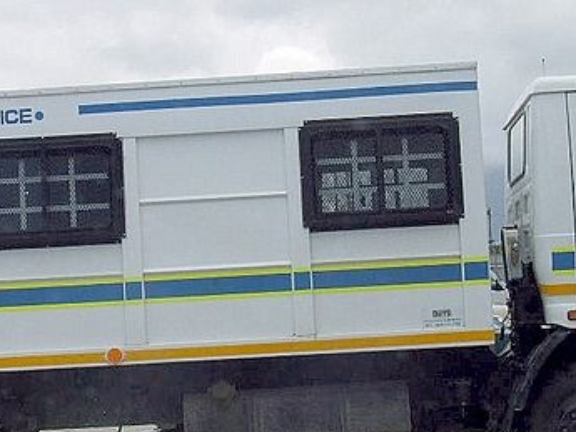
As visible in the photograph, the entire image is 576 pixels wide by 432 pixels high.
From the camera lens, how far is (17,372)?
11290mm

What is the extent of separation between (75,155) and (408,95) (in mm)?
2357

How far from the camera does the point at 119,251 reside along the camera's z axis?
36.3 feet

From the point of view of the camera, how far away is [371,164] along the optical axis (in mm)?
11147

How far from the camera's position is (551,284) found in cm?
1123

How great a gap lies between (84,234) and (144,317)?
72 centimetres

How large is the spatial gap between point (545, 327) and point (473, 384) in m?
0.67

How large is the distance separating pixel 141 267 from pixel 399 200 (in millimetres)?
1854

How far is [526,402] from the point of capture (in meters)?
11.2

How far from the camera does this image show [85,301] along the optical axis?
36.3 ft

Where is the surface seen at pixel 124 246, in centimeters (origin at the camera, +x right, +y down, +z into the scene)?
(-114, 21, 1107)

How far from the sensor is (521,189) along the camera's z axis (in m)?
12.0

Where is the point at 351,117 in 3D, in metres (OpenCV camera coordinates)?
(0.44, -0.69, 11.14)

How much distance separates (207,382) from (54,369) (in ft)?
3.64

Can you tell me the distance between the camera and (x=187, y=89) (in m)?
11.2

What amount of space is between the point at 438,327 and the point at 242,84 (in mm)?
2172

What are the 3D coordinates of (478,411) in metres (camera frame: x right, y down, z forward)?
(1.38, 1.41, 11.62)

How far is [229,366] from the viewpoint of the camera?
11404 millimetres
